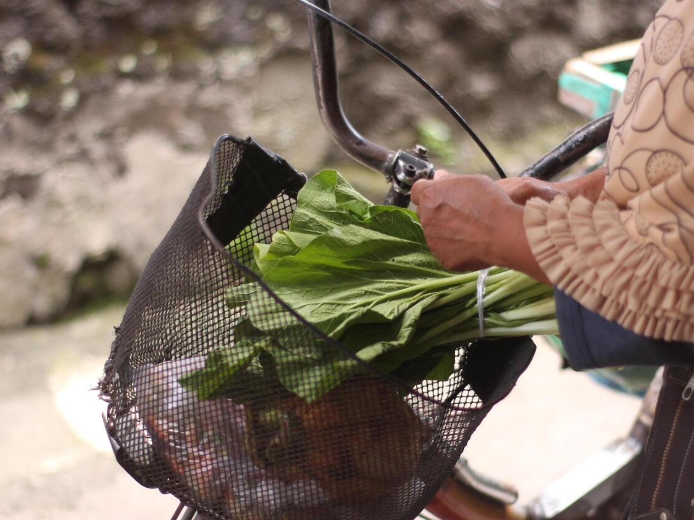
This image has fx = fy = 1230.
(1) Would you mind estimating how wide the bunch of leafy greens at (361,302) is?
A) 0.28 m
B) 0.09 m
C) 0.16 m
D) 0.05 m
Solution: C
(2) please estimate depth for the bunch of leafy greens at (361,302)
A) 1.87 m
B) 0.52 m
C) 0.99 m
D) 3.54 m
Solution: C
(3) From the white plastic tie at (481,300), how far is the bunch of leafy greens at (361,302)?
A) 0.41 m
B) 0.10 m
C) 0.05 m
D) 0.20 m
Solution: B
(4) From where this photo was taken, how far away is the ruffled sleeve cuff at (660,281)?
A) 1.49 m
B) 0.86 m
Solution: B
